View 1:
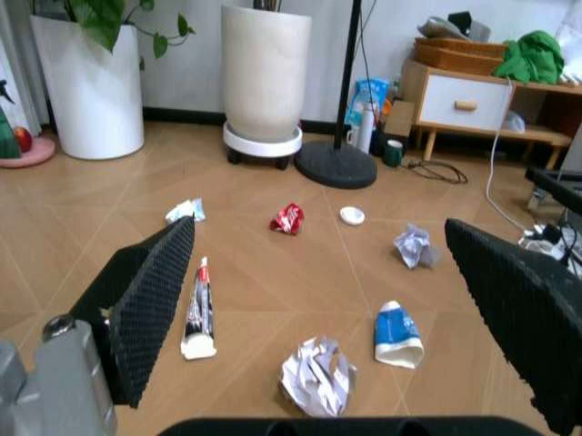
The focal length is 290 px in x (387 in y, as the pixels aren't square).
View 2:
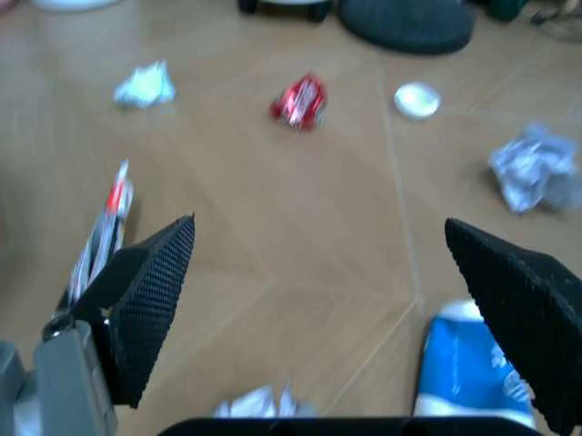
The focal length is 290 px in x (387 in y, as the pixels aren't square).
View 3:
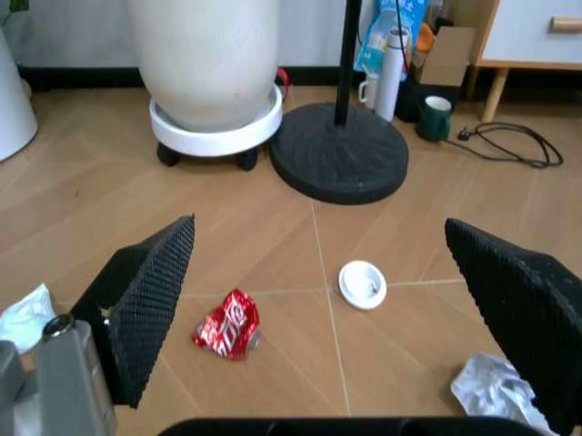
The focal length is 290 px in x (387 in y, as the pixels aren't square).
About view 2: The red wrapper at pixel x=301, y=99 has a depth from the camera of 59.2 centimeters.
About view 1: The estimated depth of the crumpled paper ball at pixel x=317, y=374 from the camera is 54.6 centimeters.
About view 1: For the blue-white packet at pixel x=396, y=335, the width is 10.4 centimeters.
